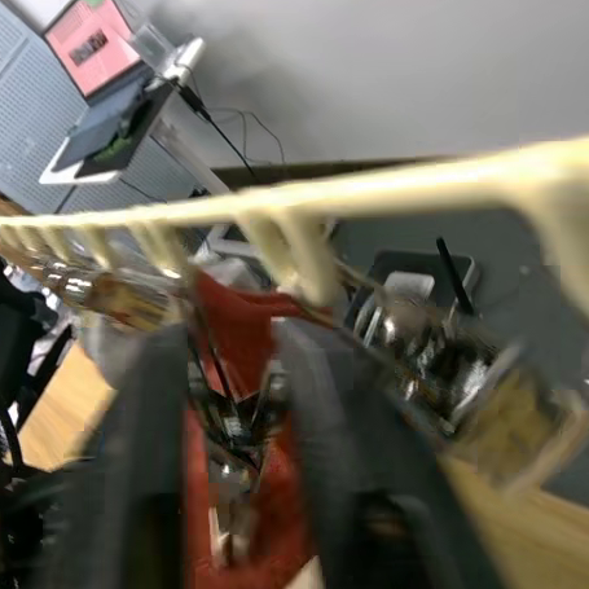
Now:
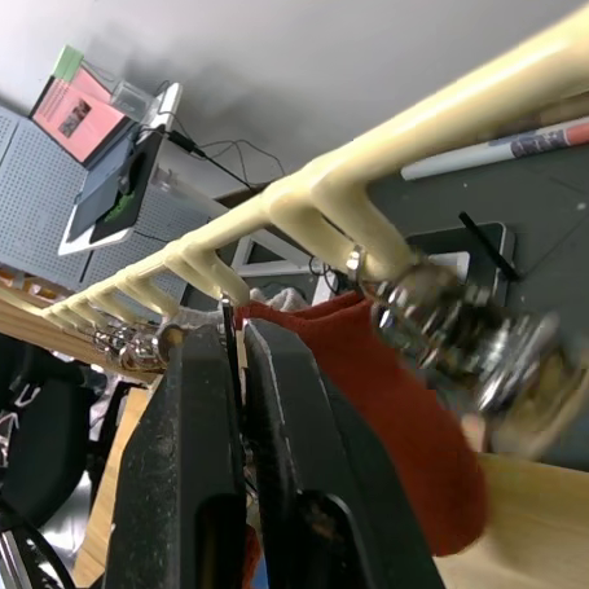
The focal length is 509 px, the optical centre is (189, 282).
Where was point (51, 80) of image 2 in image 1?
[74, 1]
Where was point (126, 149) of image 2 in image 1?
[133, 93]
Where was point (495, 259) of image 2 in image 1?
[456, 290]
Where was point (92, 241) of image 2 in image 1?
[77, 176]
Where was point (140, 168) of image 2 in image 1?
[143, 116]
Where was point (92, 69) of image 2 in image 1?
[119, 0]
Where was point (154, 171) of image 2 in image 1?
[156, 122]
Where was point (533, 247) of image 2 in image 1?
[494, 288]
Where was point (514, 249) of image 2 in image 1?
[476, 284]
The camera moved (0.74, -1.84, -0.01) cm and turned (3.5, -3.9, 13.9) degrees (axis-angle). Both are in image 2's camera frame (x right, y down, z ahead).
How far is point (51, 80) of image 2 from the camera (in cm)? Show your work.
Match in image 1: (74, 1)
Lens distortion: small
Without the rotation = (74, 1) rotated by (-3.5, 3.9, -13.9) degrees = (55, 74)
Parallax in y = 74 - 80 = -6 px, too small to triangulate
Depth by eye ≈ 128.5 cm
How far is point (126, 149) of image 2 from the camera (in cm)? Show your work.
Match in image 1: (133, 93)
Lens distortion: small
Without the rotation = (133, 93) rotated by (-3.5, 3.9, -13.9) degrees = (129, 143)
Parallax in y = 143 - 149 = -6 px, too small to triangulate
Depth by eye ≈ 122.6 cm
